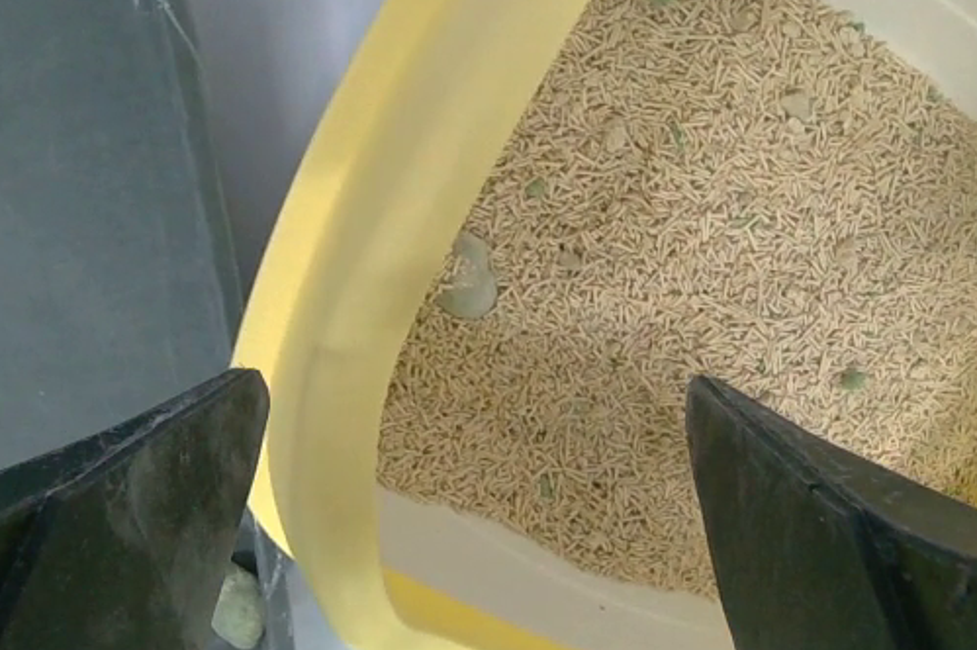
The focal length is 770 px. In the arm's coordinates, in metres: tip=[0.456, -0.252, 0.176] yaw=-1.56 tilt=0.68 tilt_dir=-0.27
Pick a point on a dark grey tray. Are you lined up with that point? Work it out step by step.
Dark grey tray: at (36, 155)
Spot straight below the gripper: (435, 274)
Gap right in the picture ≈ -0.136 m
Gap up in the picture ≈ 0.041 m
Picture right, in the arm's axes = (cos(yaw), sin(yaw)) = (cos(-1.56), sin(-1.56)) = (0.011, -1.000)
Picture up, in the arm's axes = (-sin(yaw), cos(yaw)) = (1.000, 0.011)
Move = gap right × picture right + gap up × picture up = -0.136 × (0.011, -1.000) + 0.041 × (1.000, 0.011) = (0.040, 0.136) m
Goal = tip + move = (0.456, -0.252) + (0.040, 0.136) = (0.496, -0.116) m
Distance to move = √(0.040² + 0.136²) = 0.142 m
Lined up (within 0.02 m)? 0.142 ≥ 0.02, so no
